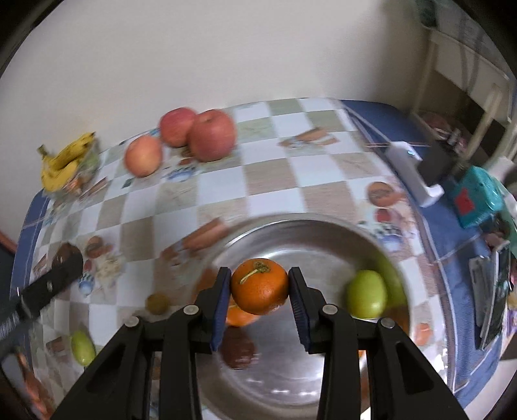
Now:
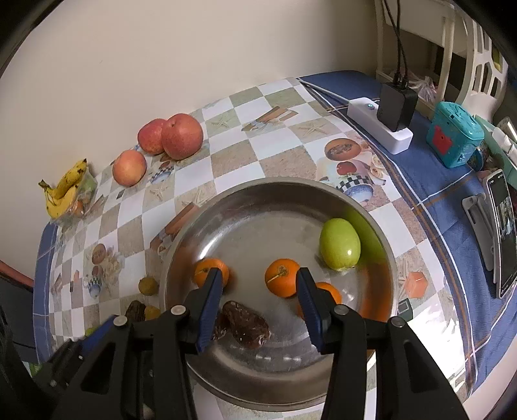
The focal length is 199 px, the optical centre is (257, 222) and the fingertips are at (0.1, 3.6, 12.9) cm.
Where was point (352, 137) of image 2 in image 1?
[391, 183]
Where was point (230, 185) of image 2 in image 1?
[267, 210]
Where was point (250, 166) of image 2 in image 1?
[290, 191]
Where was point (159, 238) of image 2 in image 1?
[174, 249]
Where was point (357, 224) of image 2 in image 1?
[386, 274]
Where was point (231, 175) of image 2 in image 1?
[268, 197]
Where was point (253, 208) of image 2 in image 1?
[289, 242]
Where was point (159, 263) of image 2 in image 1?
[170, 279]
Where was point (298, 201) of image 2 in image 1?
[335, 243]
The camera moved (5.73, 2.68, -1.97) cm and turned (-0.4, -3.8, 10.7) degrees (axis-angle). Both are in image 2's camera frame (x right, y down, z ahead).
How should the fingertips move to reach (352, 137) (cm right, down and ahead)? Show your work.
Match in image 1: (391, 183)
Lens distortion: too large to triangulate
Estimated depth ≈ 23.9 cm
Right of the camera ≈ 13.4 cm
Down from the camera ≈ -11.9 cm
From the fingertips = (right, down, depth) − fingertips = (13.4, -11.9, 23.9) − (0.1, 3.6, 12.9) = (13.3, -15.5, 11.0) cm
Between the fingers? no
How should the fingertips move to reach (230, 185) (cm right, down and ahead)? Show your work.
Match in image 1: (267, 210)
Lens distortion: small
Without the rotation = (267, 210) rotated by (0.4, 3.8, -10.7) degrees = (278, 206)
Disparity in x = 278 − 230 = 48 px
Pixels from centre = 278 − 257 = 21 px
Depth = (focal length × move right − pixels from centre × move ahead) / disparity = (199 × 5.73 − 21 × (-1.97)) / 48 = (1140.27 − (-41.37)) / 48 = 1181.64 / 48 = 24.6 cm
Right of the camera = (x − centre x) × depth / focal length = (230 − 257) × 24.6 / 199 = -3.3 cm
Down from the camera = (y − centre y) × depth / focal length = (185 − 222) × 24.6 / 199 = -4.6 cm
From the fingertips = (right, down, depth) − fingertips = (-3.3, -4.6, 24.6) − (0.1, 3.6, 12.9) = (-3.4, -8.2, 11.7) cm
Between the fingers? no
